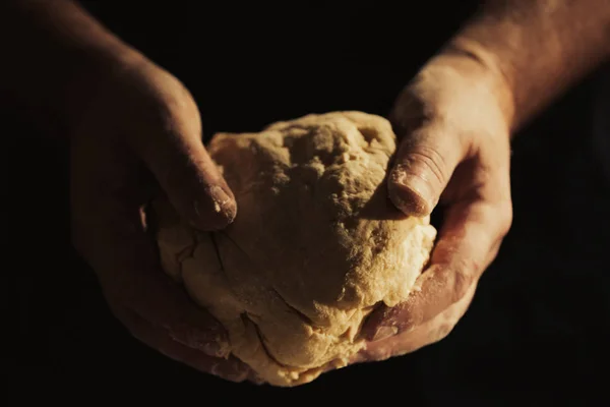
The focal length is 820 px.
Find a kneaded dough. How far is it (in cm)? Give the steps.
Position in the image: (301, 242)
Edge pixels: (248, 364), (358, 112)
Size in pixels = √((358 − 248)² + (364 − 112)²) = 275 px
Actual size ≈ 14.5 cm
Depth = focal length × actual size / size in pixels = 820 × 14.5 / 275 = 43.2 cm
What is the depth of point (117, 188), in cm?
48.0
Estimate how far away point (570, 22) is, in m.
0.545
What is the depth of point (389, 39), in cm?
58.2
